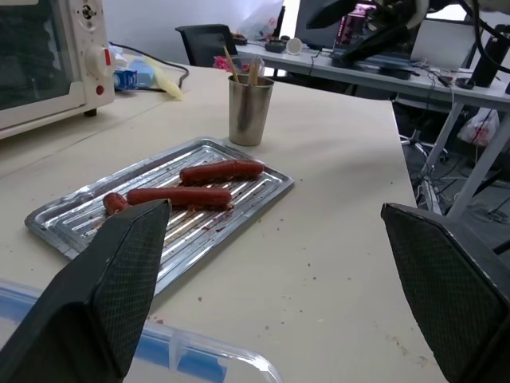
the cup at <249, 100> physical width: 5.1 centimeters
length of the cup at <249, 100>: 8.0 centimeters
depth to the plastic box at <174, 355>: 15.3 centimeters
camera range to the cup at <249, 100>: 41.1 centimeters
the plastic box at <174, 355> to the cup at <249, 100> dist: 32.9 centimeters
